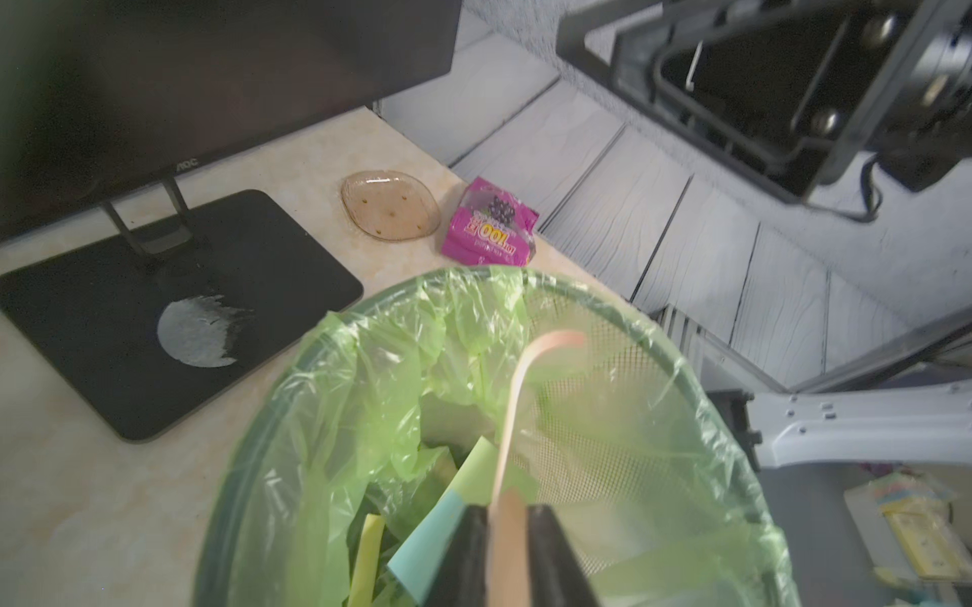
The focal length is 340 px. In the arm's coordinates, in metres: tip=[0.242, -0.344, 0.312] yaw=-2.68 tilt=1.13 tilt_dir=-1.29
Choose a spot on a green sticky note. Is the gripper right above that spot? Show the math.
Green sticky note: pixel (471, 483)
Where the gripper would land: (383, 556)
Gap right in the picture: about 0.065 m
Gap up in the picture: about 0.052 m
Picture right, in the arm's axes = (cos(yaw), sin(yaw)) = (cos(-2.68), sin(-2.68)) = (-0.895, -0.445)
Picture up, in the arm's axes = (-sin(yaw), cos(yaw)) = (0.445, -0.895)
Move = gap right * picture right + gap up * picture up = 0.065 * (-0.895, -0.445) + 0.052 * (0.445, -0.895) = (-0.035, -0.075) m
Target = tip + move = (0.242, -0.344) + (-0.035, -0.075) = (0.207, -0.419) m
Distance to move = sqrt((-0.035)^2 + (-0.075)^2) = 0.083 m
Lined up (within 0.02 m)? 0.083 >= 0.02, so no
